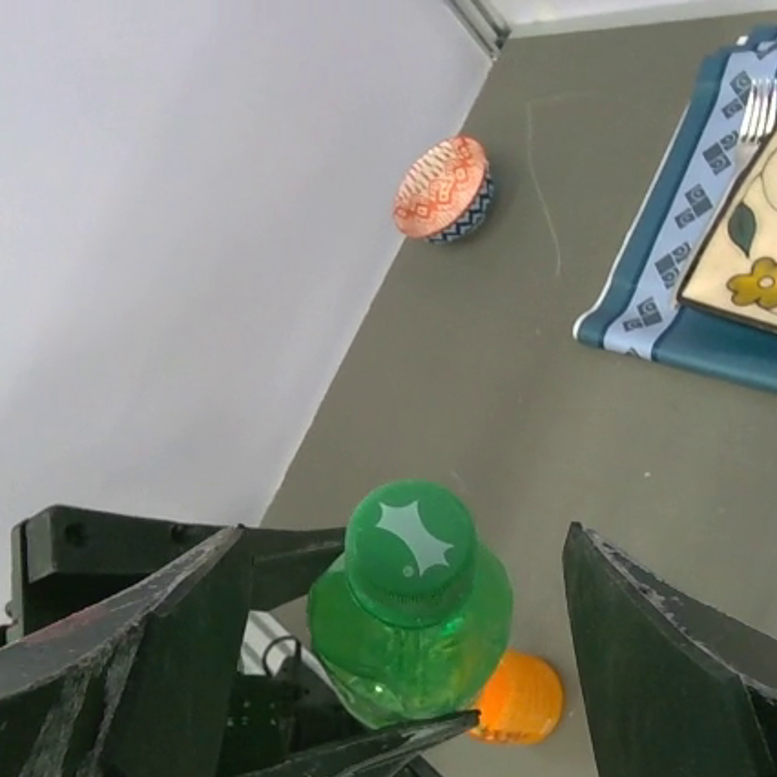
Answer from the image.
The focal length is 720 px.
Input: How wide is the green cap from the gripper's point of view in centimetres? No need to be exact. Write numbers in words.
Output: Three centimetres.
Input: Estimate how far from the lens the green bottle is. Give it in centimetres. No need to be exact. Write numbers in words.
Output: Sixteen centimetres.
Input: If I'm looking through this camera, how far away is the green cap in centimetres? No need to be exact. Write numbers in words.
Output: Fifteen centimetres.
